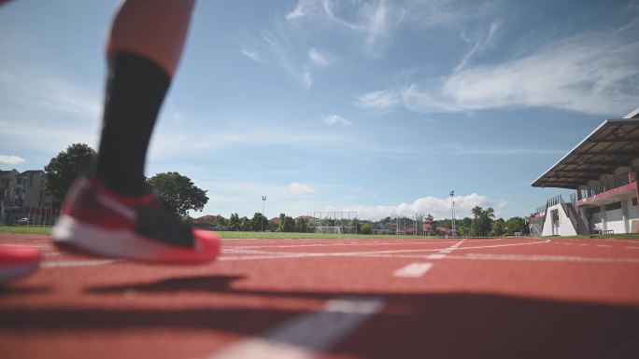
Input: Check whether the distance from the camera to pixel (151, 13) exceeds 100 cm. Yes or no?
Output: no
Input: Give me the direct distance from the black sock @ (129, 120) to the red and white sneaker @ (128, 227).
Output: about 19.0 cm
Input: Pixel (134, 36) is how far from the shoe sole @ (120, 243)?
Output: about 36.3 cm
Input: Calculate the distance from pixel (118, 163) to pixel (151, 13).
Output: about 29.0 cm
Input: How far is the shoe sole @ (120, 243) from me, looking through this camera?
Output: about 64.5 cm
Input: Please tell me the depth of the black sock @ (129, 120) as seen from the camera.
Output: about 68.9 cm
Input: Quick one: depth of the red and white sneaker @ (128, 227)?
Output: about 64.6 cm
